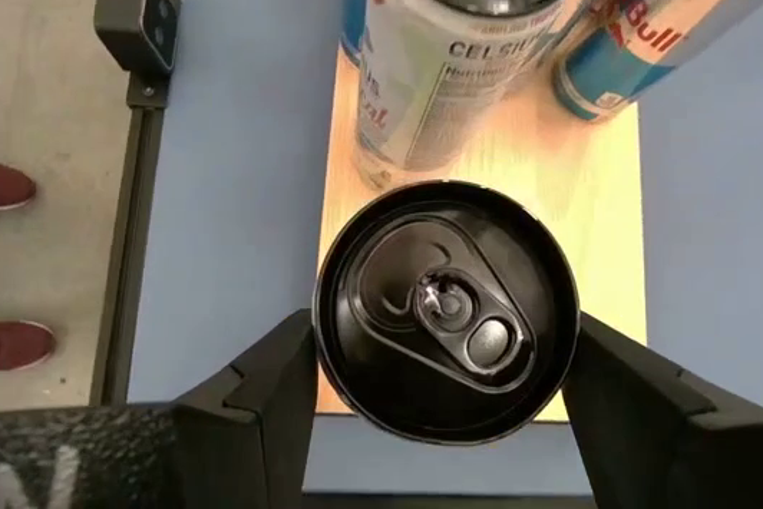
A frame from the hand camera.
vertical offset of the black can at pixel (x=445, y=298) from the tool axis in the gripper's own frame in cm? Use signs: + is up.
1.2
The slim blue-and-silver canned beverage at pixel (x=661, y=26), relative to the gripper: left side or right side?
right
Advance the TCP 30 cm along its approach direction: would it remain short of the slim blue-and-silver canned beverage at pixel (x=661, y=26)? Return a boolean.
false
how about the slim blue-and-silver canned beverage at pixel (x=661, y=26), up or down from the tool axis in the gripper cam?
up
